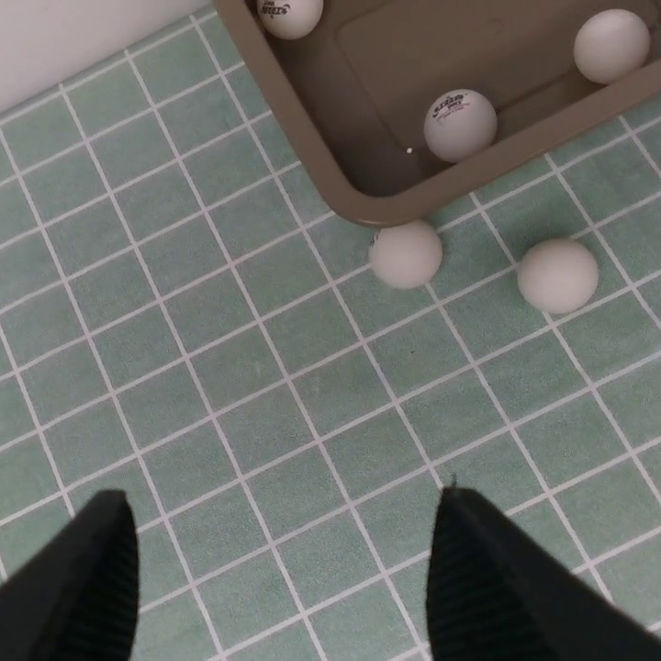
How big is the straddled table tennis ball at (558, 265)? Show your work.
Actual size ≈ 3.9 cm
Endpoints: (558, 239), (558, 313)
Size in pixels = 313 - 239 = 74 px
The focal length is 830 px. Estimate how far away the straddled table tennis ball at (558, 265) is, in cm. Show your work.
Depth = focal length × actual size / size in pixels = 830 × 3.9 / 74 = 43.7 cm
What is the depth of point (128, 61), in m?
0.540
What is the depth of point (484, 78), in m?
0.498
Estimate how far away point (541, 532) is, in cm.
43.2
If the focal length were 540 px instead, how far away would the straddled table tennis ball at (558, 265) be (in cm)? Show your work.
Depth = focal length × actual size / size in pixels = 540 × 3.9 / 74 = 28.5 cm
